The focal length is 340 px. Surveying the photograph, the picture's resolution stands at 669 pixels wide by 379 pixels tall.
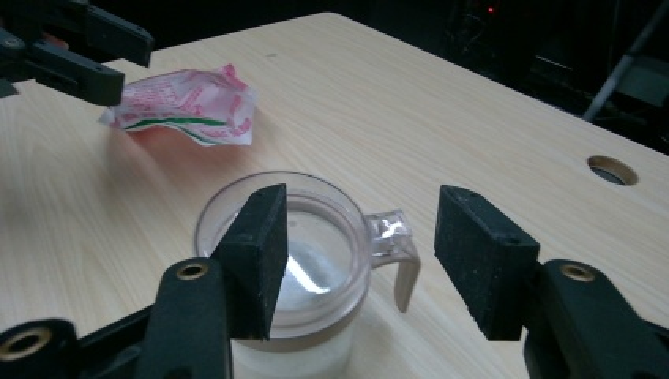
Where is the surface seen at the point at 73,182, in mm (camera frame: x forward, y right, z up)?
(304, -233, 6)

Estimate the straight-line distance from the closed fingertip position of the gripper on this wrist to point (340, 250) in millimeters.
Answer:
67

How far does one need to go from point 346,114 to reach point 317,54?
0.171m

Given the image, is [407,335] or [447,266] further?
[407,335]

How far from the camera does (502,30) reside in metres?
1.741

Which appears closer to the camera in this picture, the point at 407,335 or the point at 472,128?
the point at 407,335

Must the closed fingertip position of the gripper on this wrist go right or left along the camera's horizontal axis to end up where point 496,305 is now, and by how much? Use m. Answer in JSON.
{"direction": "right", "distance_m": 0.025}

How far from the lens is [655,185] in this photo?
357 mm

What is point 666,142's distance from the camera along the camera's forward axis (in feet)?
3.213

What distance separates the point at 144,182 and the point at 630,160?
514 millimetres

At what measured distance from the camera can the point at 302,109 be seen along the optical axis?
1.358ft

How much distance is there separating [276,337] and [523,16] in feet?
6.161

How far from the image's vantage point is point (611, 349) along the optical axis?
4.8 cm

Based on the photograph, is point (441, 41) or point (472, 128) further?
point (441, 41)

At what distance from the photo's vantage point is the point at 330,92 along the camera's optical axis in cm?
44.8

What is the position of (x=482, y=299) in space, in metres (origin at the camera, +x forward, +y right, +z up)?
(0.076, 0.033, -0.024)

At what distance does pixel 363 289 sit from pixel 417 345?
0.103 metres

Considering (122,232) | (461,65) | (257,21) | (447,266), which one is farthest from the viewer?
(461,65)

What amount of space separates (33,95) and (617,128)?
1992 millimetres

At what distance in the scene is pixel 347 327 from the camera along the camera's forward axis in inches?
6.08

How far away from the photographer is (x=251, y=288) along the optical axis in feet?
0.234

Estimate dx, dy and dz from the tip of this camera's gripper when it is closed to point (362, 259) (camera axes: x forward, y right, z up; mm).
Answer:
(45, 4, -26)

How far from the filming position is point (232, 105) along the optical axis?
31.0cm

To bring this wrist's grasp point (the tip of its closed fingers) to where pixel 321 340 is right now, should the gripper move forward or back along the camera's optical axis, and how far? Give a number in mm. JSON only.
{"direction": "forward", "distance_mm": 25}

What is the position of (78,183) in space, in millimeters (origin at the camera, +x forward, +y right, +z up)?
(303, -228, 5)

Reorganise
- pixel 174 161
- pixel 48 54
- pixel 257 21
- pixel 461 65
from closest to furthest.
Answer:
pixel 48 54, pixel 174 161, pixel 257 21, pixel 461 65

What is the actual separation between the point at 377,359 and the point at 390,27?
5.209ft
